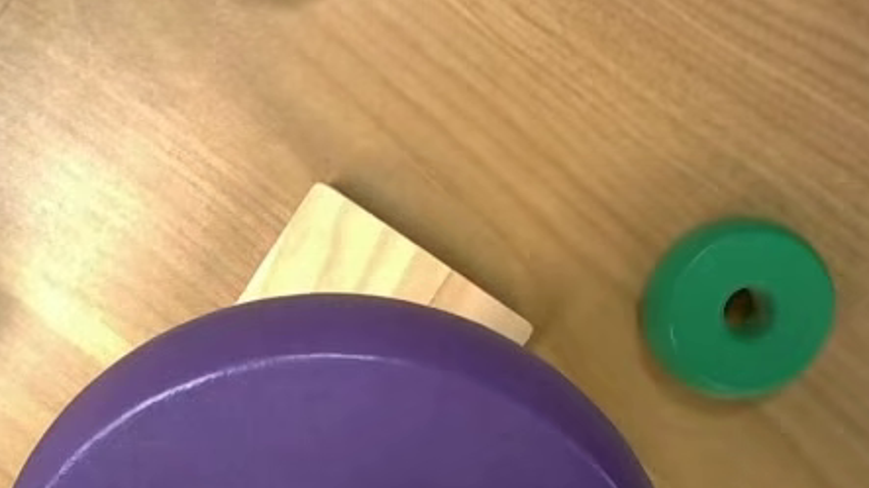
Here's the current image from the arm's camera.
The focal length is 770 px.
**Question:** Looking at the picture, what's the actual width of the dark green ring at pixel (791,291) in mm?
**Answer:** About 56 millimetres.

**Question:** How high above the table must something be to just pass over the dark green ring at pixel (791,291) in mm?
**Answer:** About 20 millimetres.

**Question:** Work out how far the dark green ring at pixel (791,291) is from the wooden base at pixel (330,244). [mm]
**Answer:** About 145 millimetres.

